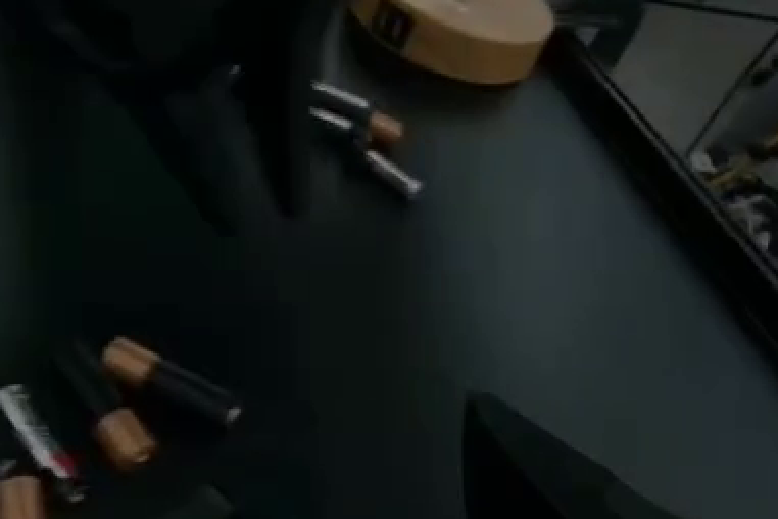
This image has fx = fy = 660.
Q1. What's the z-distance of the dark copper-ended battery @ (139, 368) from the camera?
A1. 0.229 m

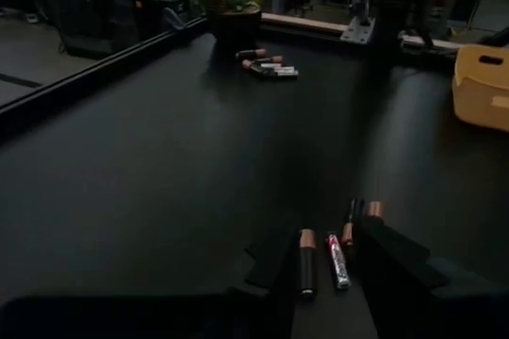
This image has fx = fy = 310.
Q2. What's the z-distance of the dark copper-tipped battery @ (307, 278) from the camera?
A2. 0.209 m

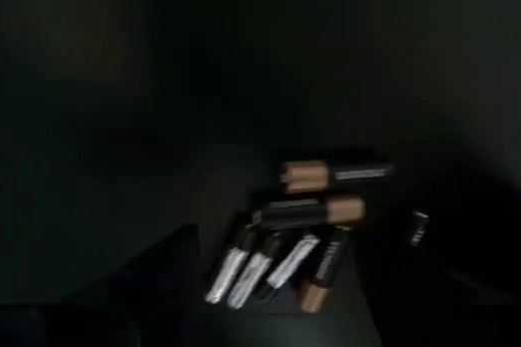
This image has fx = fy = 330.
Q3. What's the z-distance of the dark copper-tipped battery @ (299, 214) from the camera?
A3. 0.147 m

